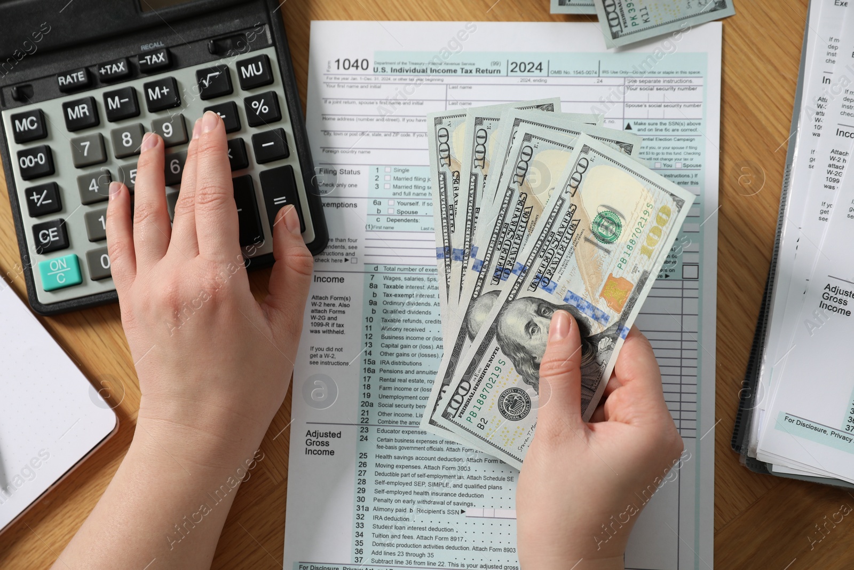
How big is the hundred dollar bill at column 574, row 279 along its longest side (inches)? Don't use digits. Six inches.
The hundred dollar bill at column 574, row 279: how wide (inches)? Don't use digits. Two inches.
